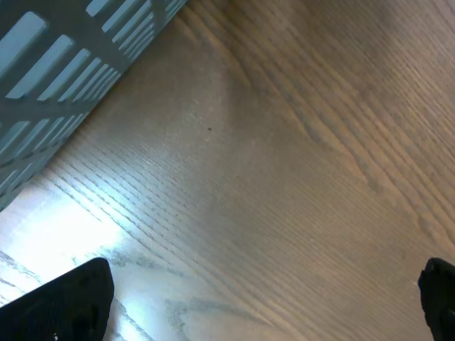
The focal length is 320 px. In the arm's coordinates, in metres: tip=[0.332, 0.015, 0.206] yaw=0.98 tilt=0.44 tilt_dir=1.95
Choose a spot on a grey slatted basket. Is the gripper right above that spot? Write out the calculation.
Grey slatted basket: pixel (46, 42)
Going straight down, the gripper lands at: (204, 178)
Gap right in the picture ≈ -0.068 m
Gap up in the picture ≈ 0.074 m
Picture right, in the arm's axes = (cos(yaw), sin(yaw)) = (cos(0.98), sin(0.98)) = (0.557, 0.830)
Picture up, in the arm's axes = (-sin(yaw), cos(yaw)) = (-0.830, 0.557)
Move = gap right · picture right + gap up · picture up = -0.068 · (0.557, 0.830) + 0.074 · (-0.830, 0.557) = (-0.099, -0.015) m
Target = tip + move = (0.332, 0.015) + (-0.099, -0.015) = (0.233, 0.000) m
Distance to move = √((-0.099)² + (-0.015)²) = 0.100 m
Lined up (within 0.02 m)? 0.100 ≥ 0.02, so no
